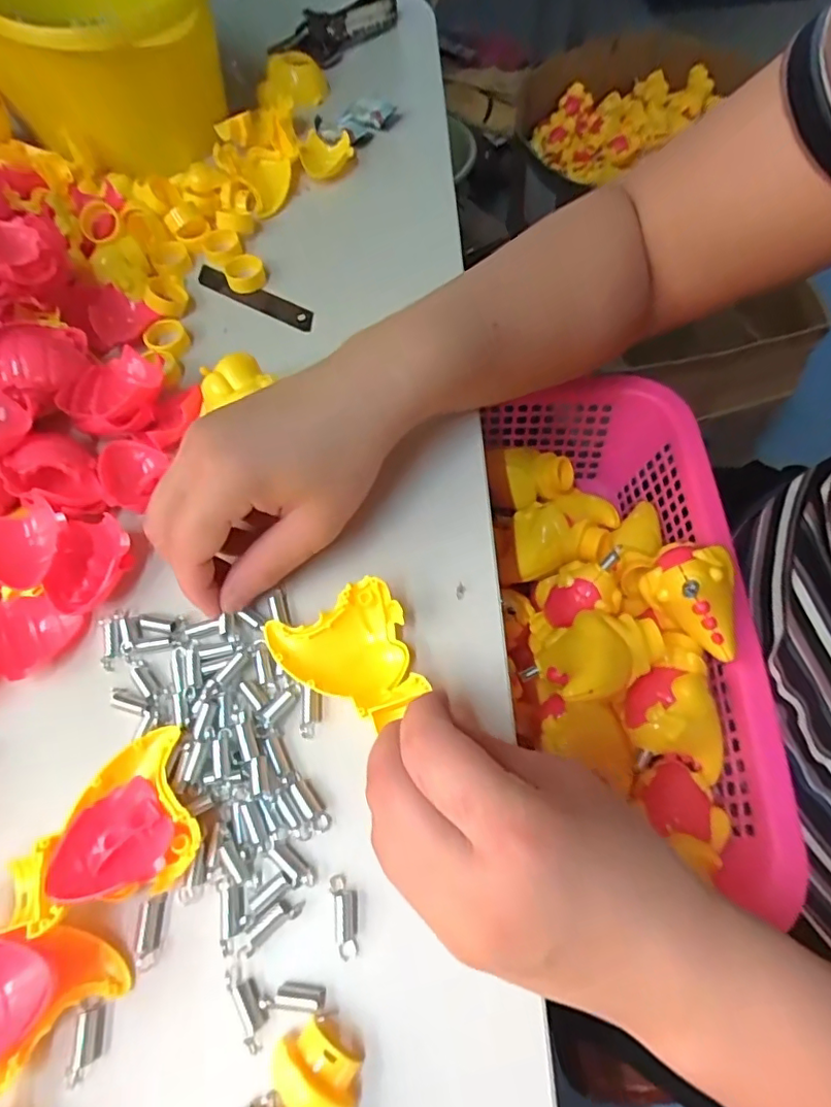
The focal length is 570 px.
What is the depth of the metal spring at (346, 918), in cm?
22.1
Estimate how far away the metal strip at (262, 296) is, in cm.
38.8
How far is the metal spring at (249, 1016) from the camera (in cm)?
21.0
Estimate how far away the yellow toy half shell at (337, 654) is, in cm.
25.4
